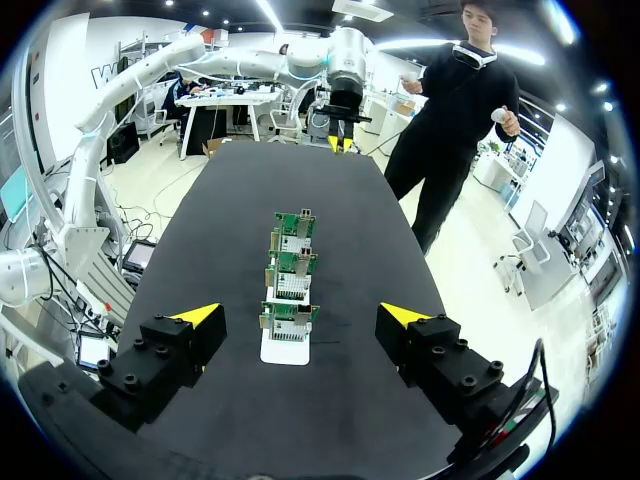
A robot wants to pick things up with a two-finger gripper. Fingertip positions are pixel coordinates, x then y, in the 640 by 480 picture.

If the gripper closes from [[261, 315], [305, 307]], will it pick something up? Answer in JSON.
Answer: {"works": false, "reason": "slips"}

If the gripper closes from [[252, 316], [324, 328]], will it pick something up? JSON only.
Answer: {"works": false, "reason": "slips"}

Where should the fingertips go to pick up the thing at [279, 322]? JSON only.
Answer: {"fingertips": [[253, 310], [324, 319]]}

